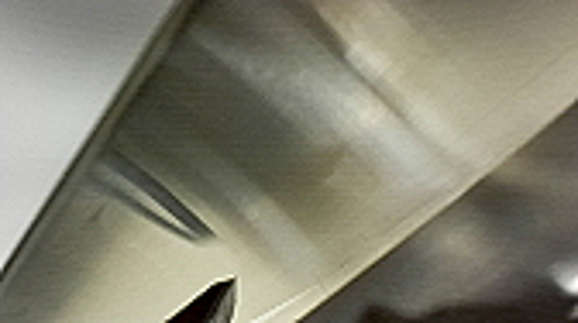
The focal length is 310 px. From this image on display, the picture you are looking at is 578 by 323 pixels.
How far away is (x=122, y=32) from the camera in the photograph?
155 millimetres

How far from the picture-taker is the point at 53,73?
156mm

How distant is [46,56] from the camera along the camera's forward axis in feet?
0.493

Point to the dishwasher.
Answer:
(345, 156)

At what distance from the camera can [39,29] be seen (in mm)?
144

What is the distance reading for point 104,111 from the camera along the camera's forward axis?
0.179 meters

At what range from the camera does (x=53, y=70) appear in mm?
155

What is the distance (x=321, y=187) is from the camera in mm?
814
